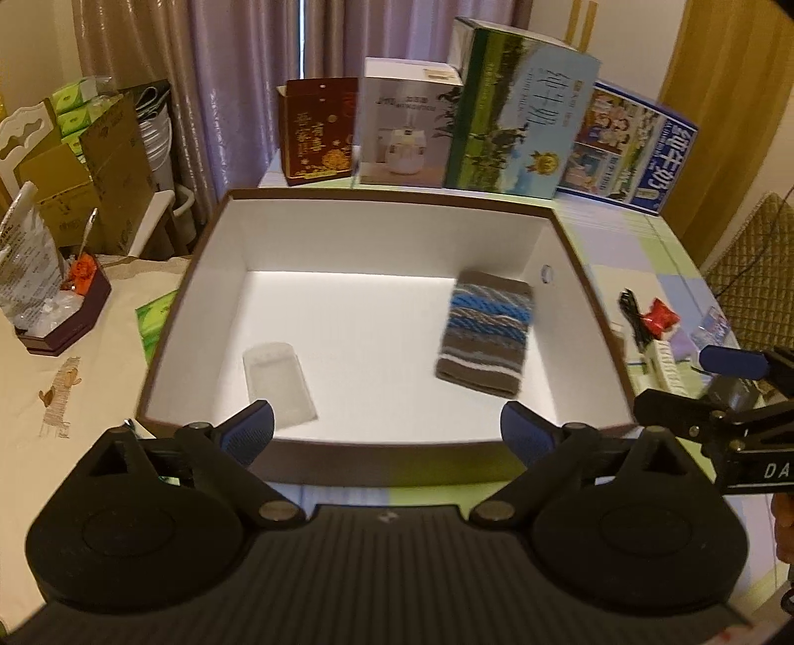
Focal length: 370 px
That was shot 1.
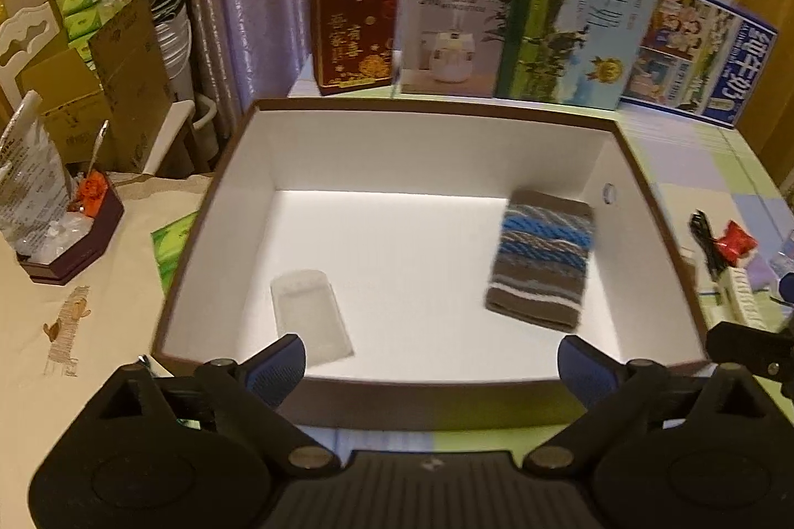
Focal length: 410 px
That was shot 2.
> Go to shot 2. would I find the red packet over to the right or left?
right
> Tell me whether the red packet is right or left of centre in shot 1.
right
